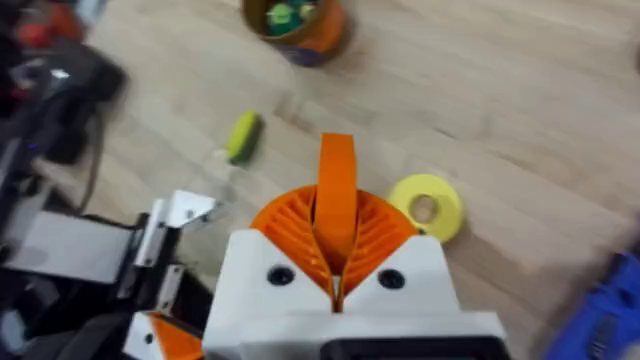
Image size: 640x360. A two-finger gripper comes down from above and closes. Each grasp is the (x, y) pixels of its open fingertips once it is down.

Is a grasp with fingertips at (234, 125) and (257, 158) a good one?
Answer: Yes

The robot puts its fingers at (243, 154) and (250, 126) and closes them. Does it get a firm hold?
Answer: No

